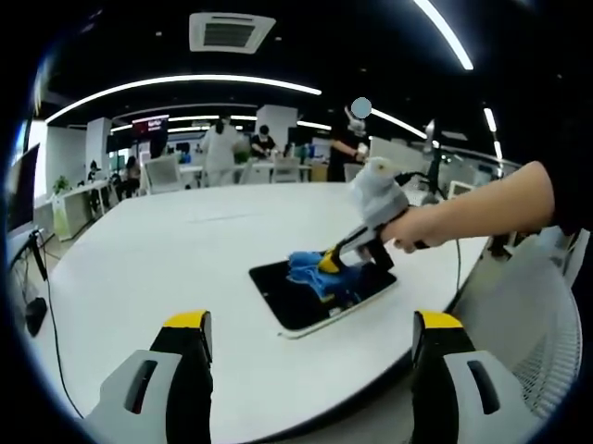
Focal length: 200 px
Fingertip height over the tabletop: 4 in
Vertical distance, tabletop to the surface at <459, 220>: 6 in
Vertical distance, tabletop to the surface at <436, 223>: 6 in
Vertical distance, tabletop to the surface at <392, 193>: 7 in
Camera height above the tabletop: 8 in
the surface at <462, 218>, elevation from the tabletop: 6 in
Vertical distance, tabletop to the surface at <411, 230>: 5 in
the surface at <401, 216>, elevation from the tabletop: 6 in
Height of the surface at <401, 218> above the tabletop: 5 in
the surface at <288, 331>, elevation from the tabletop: 0 in
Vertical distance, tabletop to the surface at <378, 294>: 0 in
